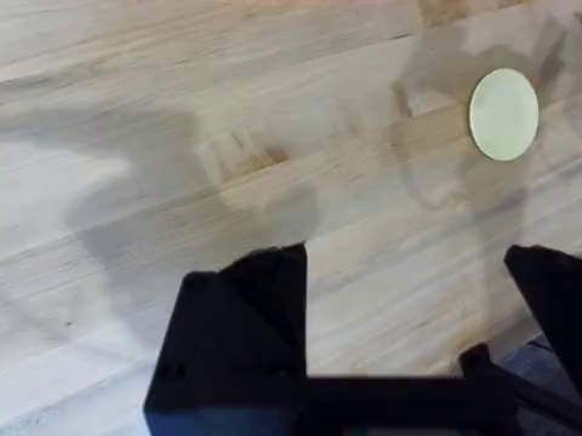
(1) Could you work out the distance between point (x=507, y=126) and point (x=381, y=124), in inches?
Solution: Roughly 7.3 inches
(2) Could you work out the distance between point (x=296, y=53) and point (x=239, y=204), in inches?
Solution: Roughly 6.6 inches
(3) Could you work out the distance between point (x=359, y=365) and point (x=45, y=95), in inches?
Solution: Roughly 16.8 inches
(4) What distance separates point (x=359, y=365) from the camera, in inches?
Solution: Roughly 20.5 inches
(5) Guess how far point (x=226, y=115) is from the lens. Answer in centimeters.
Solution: Roughly 44.1 centimeters
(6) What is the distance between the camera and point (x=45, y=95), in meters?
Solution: Roughly 0.386 meters
